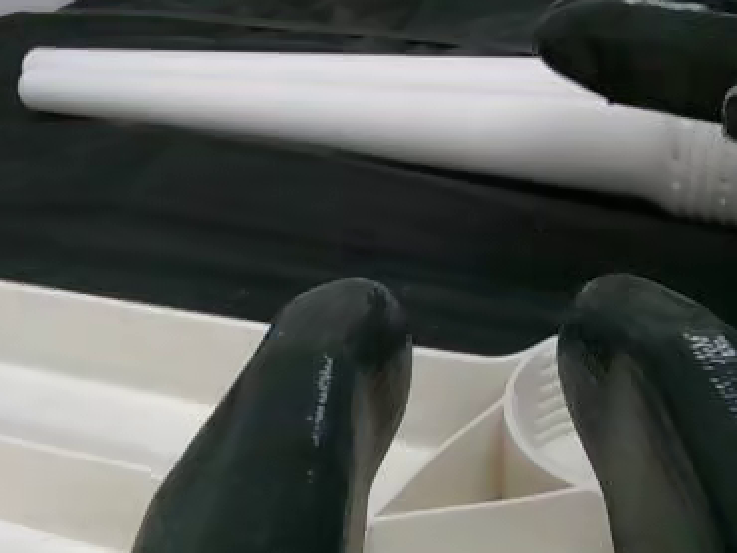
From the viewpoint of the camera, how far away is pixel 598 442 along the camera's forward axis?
0.291 feet

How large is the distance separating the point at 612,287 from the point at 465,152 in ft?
0.75

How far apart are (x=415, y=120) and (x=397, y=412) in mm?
242

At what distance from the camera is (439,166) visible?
0.33m

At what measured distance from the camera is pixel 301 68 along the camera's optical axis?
0.35 metres

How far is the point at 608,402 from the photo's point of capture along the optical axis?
8.2 cm

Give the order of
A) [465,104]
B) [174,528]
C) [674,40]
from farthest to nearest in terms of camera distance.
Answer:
[465,104] > [674,40] > [174,528]

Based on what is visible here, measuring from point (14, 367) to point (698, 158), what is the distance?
0.754 feet

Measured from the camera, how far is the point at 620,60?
20.7cm

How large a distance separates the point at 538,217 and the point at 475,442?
134mm

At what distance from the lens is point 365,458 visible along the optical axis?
0.07 metres

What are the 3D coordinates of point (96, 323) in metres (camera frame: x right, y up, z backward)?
(-0.080, -0.014, -0.240)

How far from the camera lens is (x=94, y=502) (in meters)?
0.19

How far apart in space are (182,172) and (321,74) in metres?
0.07

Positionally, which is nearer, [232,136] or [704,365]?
[704,365]

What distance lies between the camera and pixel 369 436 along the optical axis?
76 mm

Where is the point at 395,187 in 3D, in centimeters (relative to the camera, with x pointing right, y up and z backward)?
(1.1, 3.6, -32.1)

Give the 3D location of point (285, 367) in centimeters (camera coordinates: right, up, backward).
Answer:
(-0.7, -0.8, -7.3)

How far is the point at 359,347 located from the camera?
0.261 feet

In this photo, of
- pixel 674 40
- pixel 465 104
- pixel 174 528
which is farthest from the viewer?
pixel 465 104

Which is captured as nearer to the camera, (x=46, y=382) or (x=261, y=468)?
(x=261, y=468)

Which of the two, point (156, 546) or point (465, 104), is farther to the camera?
point (465, 104)
